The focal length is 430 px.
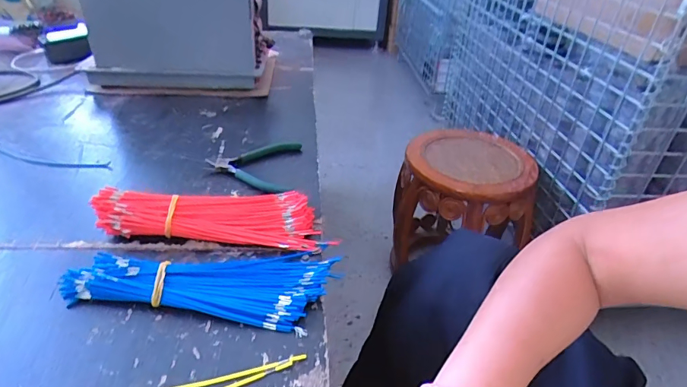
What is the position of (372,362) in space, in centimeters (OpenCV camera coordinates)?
(3.9, 22.5, 57.8)

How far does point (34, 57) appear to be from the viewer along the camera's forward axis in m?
0.93

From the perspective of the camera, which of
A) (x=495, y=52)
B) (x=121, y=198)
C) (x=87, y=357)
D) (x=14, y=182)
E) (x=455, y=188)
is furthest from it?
(x=495, y=52)

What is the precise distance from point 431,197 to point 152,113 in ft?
1.96

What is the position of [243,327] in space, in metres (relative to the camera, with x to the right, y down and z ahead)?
(-0.095, 0.127, 0.409)

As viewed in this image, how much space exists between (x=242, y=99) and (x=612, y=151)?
0.71 metres

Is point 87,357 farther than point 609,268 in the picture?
Yes

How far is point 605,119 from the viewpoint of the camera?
0.85 m

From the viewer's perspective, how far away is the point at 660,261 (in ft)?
0.96

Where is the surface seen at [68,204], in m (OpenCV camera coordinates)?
(-0.347, 0.013, 0.541)

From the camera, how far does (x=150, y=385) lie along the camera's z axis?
0.36 metres

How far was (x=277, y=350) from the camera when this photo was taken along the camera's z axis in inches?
15.41

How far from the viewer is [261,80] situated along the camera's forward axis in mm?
853

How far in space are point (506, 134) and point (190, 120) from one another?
85.9cm

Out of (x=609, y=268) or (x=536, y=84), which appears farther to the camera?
(x=536, y=84)

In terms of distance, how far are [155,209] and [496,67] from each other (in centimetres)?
105.2

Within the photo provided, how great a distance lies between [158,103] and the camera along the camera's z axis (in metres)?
0.81

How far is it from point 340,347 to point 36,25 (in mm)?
1083

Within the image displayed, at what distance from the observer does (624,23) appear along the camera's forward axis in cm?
81.4

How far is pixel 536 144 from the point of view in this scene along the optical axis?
3.526ft

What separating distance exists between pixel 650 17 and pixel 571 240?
67.7 cm

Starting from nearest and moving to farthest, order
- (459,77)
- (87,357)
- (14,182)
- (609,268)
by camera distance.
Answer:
(609,268) < (87,357) < (14,182) < (459,77)

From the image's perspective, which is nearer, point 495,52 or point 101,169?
point 101,169
